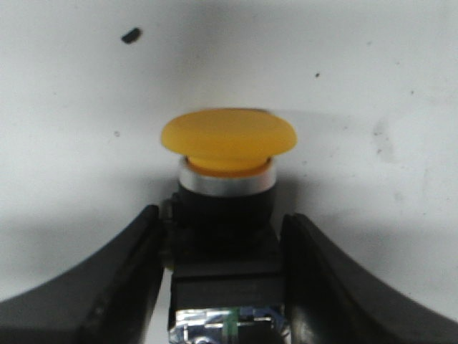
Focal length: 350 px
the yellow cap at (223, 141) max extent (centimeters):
4.2
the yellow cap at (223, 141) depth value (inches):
3.9
